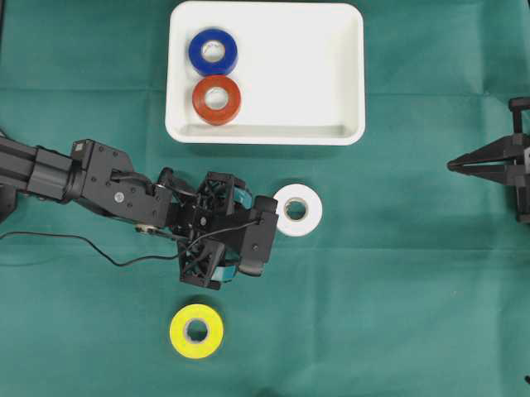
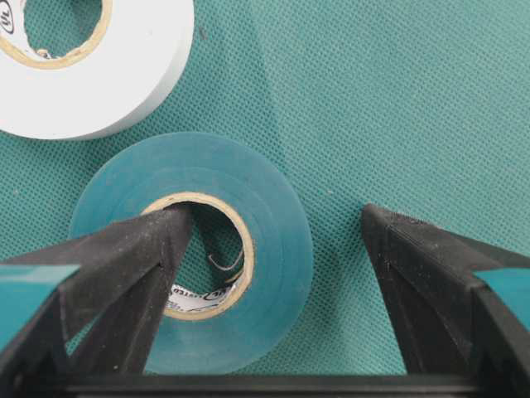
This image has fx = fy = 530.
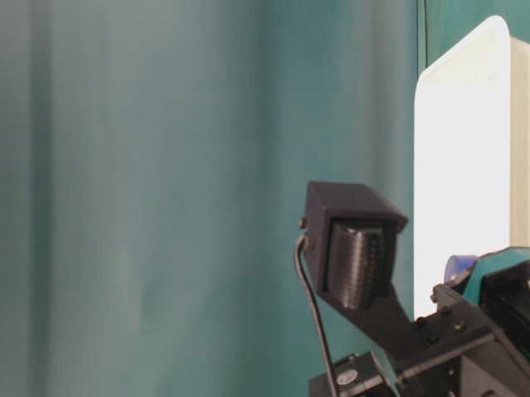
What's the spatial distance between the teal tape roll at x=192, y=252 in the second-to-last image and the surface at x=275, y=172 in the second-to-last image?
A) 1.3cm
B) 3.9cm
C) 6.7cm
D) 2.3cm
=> B)
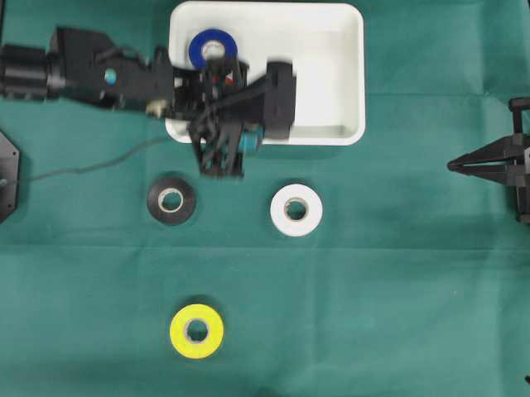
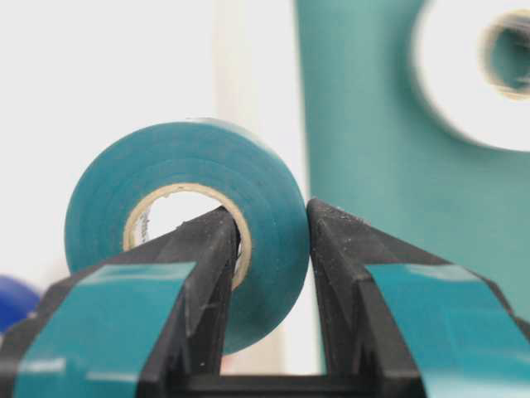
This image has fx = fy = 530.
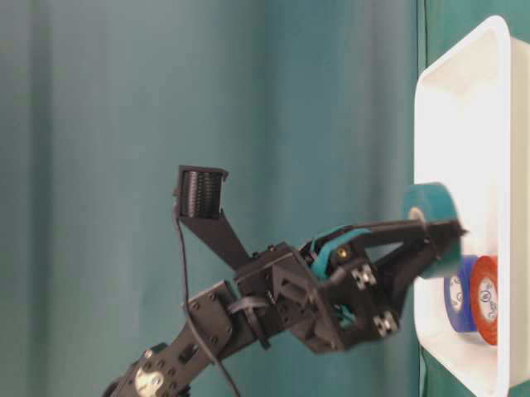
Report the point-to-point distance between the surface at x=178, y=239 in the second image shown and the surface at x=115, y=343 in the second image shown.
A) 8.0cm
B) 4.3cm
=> B)
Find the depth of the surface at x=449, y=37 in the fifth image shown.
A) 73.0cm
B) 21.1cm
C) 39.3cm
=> B)
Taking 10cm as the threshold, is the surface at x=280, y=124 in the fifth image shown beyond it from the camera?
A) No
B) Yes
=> B)
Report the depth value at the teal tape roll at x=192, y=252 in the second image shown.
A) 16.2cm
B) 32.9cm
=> A)
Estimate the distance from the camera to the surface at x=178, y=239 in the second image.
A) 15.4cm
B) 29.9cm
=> A)
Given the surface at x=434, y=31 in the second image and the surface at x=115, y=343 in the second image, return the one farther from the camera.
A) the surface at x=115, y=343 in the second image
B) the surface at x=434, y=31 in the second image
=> B)
